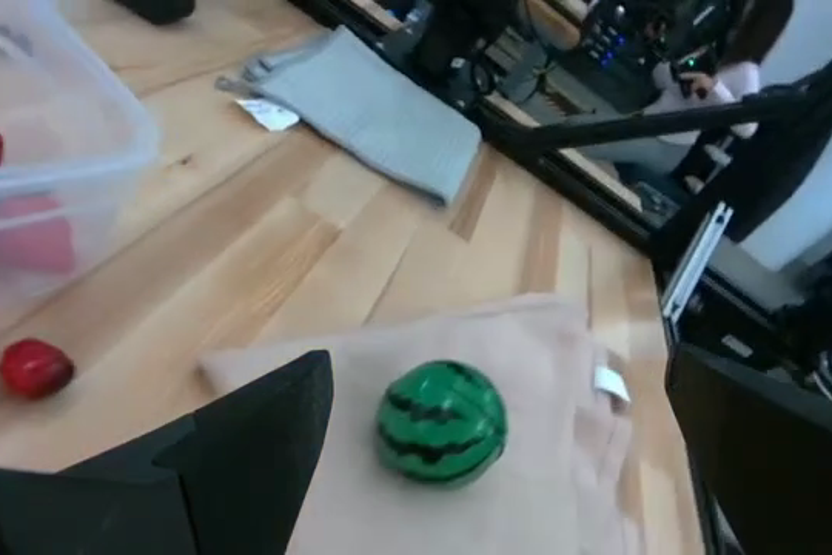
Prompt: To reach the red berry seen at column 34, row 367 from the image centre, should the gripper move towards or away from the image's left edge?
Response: towards

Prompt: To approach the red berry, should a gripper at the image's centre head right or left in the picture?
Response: left

